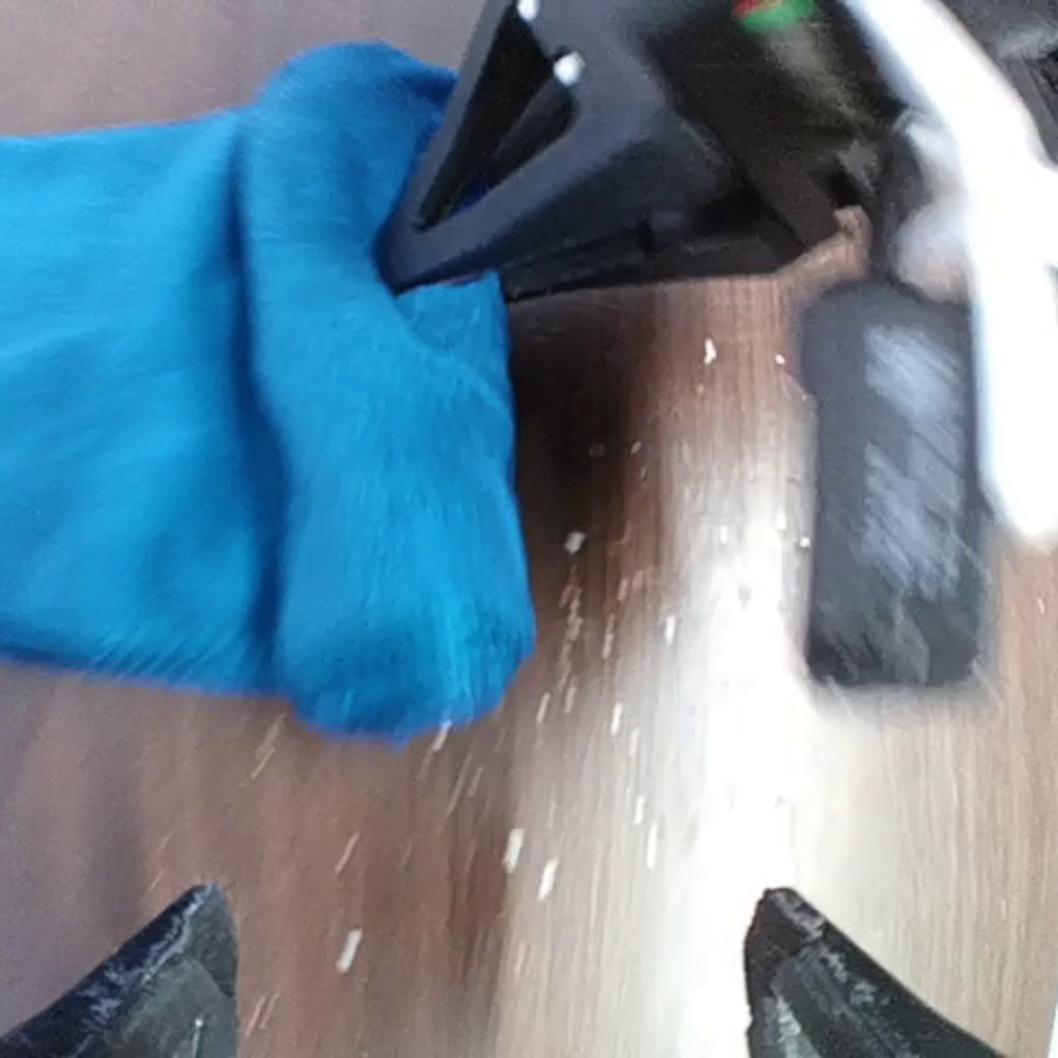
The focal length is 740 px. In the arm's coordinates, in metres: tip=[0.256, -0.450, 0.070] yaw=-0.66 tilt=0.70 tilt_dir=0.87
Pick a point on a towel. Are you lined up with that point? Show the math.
Towel: at (179, 419)
Going straight down, the gripper lands at: (481, 872)
Gap right in the image: about -0.071 m
Gap up in the image: about 0.099 m
Image right, in the arm's axes = (cos(yaw), sin(yaw)) = (cos(-0.66), sin(-0.66)) = (0.790, -0.613)
Image up, in the arm's axes = (-sin(yaw), cos(yaw)) = (0.613, 0.790)
Move = gap right * image right + gap up * image up = -0.071 * (0.790, -0.613) + 0.099 * (0.613, 0.790) = (0.005, 0.122) m
Target = tip + move = (0.256, -0.450) + (0.005, 0.122) = (0.261, -0.328) m
Distance to move = sqrt(0.005^2 + 0.122^2) = 0.122 m
Lined up (within 0.02 m)? 0.122 >= 0.02, so no
